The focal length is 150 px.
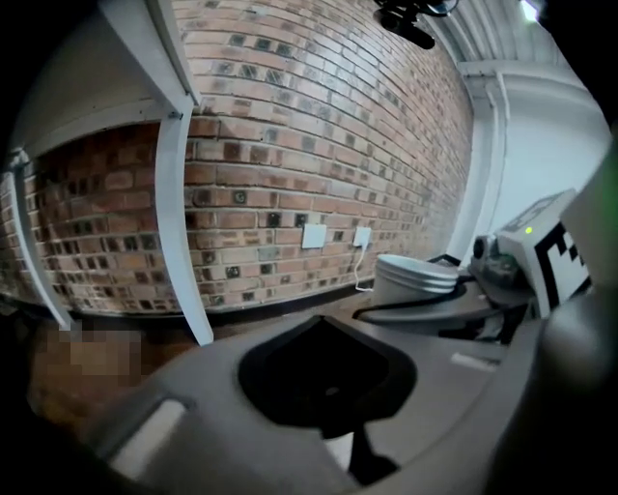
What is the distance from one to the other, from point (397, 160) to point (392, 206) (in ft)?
0.71

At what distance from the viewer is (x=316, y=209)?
1.544ft

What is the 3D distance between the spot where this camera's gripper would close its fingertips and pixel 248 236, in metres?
0.36

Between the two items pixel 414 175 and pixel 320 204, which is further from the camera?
pixel 414 175

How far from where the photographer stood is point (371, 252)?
706 mm

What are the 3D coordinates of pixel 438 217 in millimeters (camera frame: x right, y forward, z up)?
(1100, 1020, 243)

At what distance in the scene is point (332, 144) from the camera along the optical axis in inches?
15.96

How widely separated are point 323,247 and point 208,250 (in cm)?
38.5

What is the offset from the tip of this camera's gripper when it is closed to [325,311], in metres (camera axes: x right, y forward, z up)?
(0.054, 0.528, -0.258)

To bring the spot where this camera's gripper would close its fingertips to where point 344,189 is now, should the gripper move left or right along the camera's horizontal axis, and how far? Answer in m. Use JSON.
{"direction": "right", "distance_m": 0.104}

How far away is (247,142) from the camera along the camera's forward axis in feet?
1.00

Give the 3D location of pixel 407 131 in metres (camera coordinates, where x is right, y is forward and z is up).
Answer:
(0.458, 0.516, 0.542)

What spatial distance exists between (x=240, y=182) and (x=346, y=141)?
14.10 inches

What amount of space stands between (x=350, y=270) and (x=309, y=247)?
0.28 m

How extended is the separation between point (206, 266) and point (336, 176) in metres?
0.50

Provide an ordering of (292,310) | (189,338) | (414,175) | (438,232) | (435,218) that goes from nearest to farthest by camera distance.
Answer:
(189,338) → (292,310) → (414,175) → (435,218) → (438,232)

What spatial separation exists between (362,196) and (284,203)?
31.3 cm

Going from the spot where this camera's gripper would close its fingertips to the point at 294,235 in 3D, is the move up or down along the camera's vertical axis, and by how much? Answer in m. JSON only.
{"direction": "up", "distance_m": 0.085}

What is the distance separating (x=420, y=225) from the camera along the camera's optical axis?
0.88 metres

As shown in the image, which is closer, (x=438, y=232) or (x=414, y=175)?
(x=414, y=175)

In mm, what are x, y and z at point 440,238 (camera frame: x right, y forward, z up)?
(1356, 1243, 70)

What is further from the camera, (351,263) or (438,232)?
(438,232)

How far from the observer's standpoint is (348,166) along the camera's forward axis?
0.46 m

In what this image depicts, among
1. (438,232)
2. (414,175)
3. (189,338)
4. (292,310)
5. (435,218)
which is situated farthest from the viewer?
(438,232)

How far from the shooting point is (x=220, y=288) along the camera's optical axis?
421mm

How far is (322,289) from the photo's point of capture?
25.20 inches

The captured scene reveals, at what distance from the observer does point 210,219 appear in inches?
13.24
